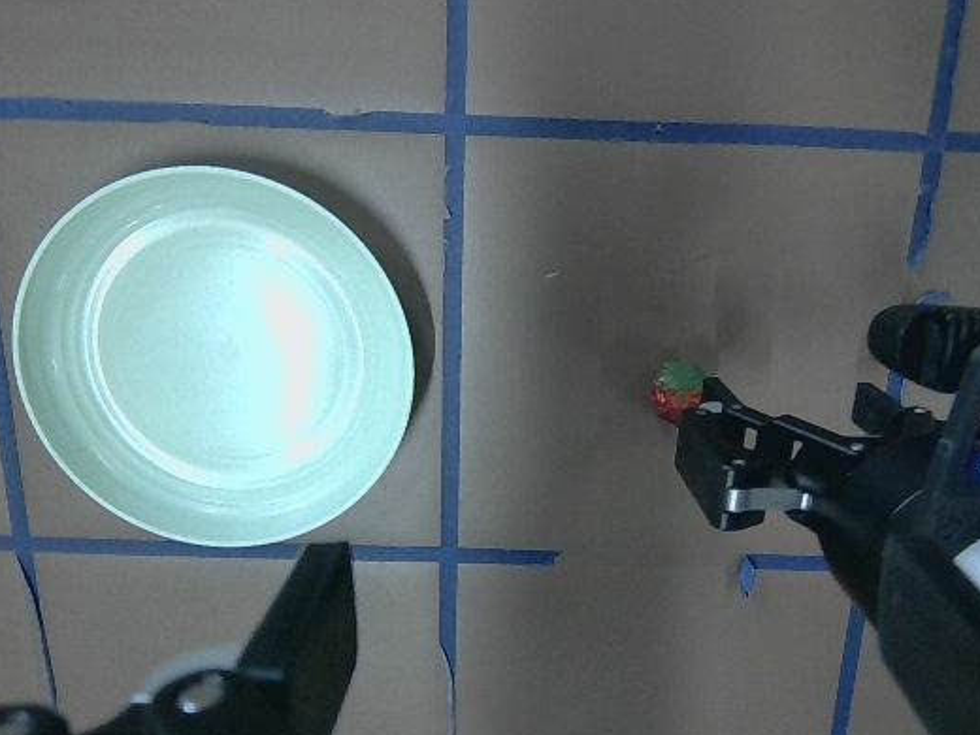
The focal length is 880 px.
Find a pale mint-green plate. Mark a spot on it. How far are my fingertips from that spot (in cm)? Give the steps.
Where the fingertips would meet: pixel (615, 563), depth ~ 15.9 cm
Pale mint-green plate: pixel (212, 343), depth ~ 45.3 cm
Ahead = object depth - fingertip depth = 45.3 - 15.9 = 29.4 cm
Right of the fingertips ~ -18.6 cm
Down from the fingertips ~ -4.1 cm
Total distance = sqrt(ahead**2 + right**2 + down**2) = sqrt(29.4**2 + (-18.6)**2 + (-4.1)**2) = 35.0 cm
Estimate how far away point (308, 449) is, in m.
0.468
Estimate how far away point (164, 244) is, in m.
0.436
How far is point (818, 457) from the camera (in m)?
0.333
